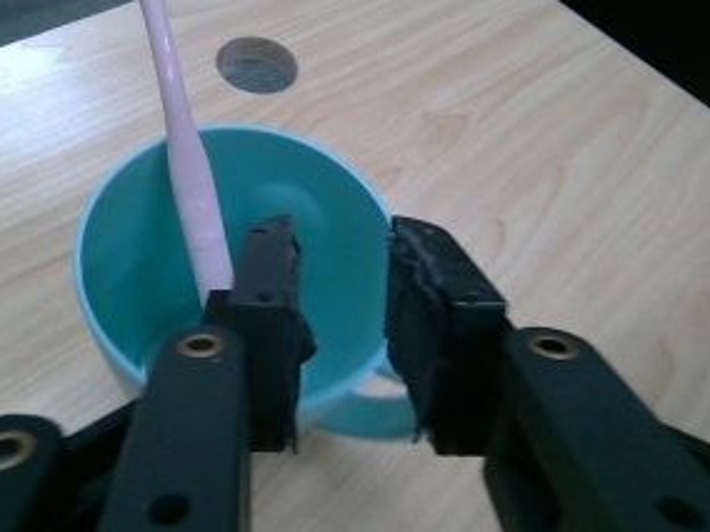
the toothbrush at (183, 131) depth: 14.7 cm.
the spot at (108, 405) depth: 20.4 cm.
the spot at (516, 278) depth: 29.3 cm.
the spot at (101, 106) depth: 27.6 cm.
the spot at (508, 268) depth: 29.5 cm.
